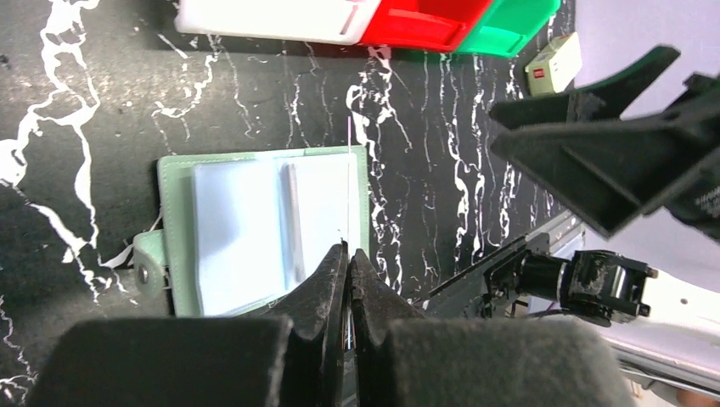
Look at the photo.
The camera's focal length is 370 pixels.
I'd like the distance from the camera to pixel x=155, y=20. 19.7 cm
Can you tell how far pixel x=594, y=41 is from the camera? 62.7 cm
How far does the camera sit from pixel x=496, y=378? 3.0 cm
